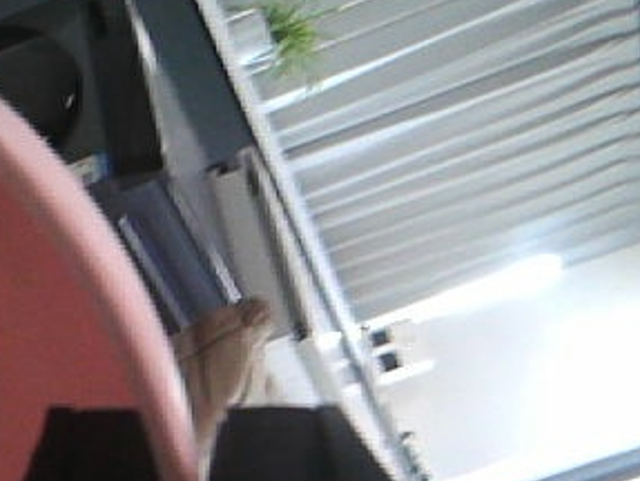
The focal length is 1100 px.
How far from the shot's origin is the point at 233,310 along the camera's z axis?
1721 millimetres

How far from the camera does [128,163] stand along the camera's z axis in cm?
180.0

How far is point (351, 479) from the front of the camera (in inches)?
3.75

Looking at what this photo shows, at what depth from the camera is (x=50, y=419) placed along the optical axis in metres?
0.104

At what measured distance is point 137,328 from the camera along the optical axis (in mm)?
98

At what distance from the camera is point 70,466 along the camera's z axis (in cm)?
9.7

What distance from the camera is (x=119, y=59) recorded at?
1.994 m

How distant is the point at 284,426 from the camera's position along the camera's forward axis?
0.106 metres
